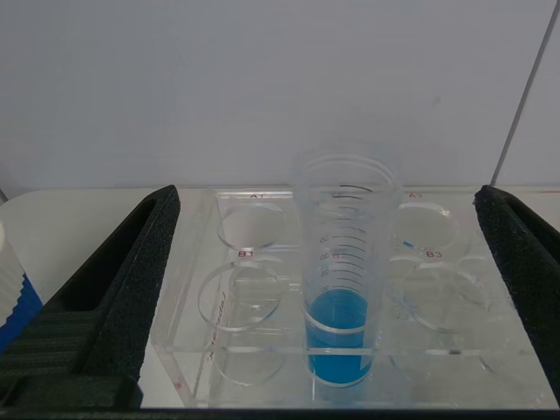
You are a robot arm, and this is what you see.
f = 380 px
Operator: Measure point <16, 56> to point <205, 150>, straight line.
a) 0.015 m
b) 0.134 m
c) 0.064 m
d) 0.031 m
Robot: b
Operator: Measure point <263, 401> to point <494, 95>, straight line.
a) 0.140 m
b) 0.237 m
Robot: b
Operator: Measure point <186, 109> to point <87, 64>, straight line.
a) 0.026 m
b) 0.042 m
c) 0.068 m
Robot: c
